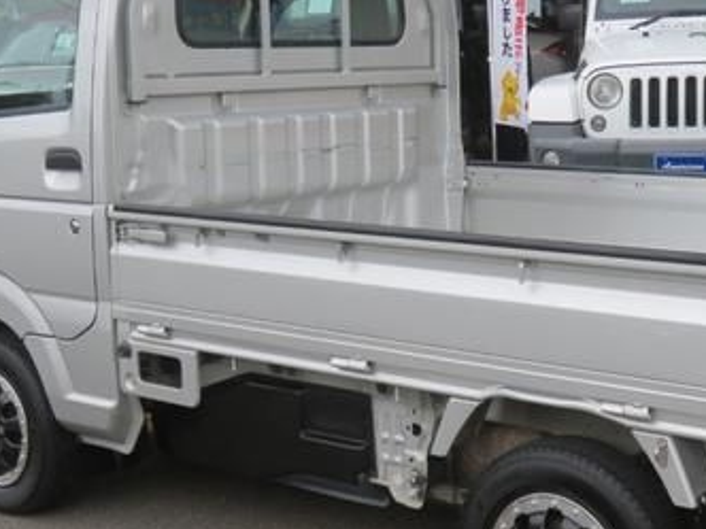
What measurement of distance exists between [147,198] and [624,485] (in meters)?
1.98

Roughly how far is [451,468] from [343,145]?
156 centimetres

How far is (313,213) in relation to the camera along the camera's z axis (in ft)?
16.2

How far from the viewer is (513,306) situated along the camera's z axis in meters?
3.30

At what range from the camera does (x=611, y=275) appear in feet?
10.3

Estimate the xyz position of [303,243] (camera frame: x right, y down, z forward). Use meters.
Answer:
(-0.14, -0.06, 3.79)

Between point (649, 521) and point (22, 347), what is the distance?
253 cm

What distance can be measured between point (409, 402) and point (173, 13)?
5.38 ft

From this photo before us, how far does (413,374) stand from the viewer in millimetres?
3562

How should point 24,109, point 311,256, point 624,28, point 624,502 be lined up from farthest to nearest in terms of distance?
point 624,28 > point 24,109 > point 311,256 > point 624,502

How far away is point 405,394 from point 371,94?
180 cm

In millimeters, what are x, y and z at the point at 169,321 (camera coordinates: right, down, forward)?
(-574, 179, 4170)

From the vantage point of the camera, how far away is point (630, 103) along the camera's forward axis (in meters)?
8.06

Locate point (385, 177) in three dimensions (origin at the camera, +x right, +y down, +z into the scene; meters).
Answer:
(0.13, -0.35, 5.20)

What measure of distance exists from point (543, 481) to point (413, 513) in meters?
1.55

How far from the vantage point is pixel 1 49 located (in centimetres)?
477

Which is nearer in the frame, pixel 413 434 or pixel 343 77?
pixel 413 434

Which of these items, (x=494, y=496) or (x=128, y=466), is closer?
(x=494, y=496)

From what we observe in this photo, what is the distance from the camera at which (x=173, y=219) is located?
13.4 ft

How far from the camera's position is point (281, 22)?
4.87m

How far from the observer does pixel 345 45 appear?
5061 millimetres

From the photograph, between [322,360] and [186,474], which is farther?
[186,474]

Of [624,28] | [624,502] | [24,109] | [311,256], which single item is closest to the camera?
[624,502]
